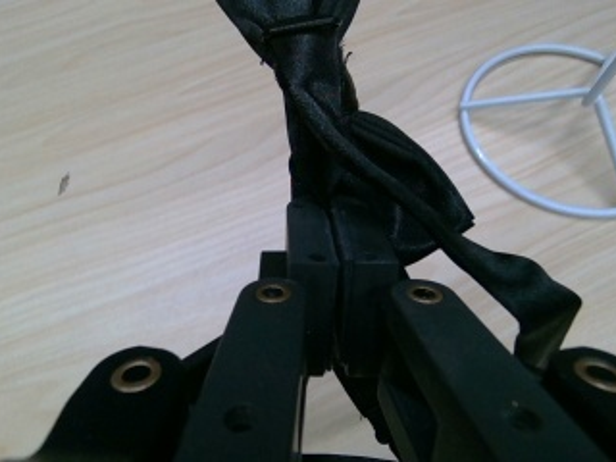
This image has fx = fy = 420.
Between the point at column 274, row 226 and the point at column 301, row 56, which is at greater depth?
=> point at column 274, row 226
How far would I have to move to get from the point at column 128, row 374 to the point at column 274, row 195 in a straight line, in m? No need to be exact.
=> 0.20
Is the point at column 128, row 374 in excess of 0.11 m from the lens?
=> No.
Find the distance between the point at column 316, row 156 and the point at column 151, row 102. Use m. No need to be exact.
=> 0.22
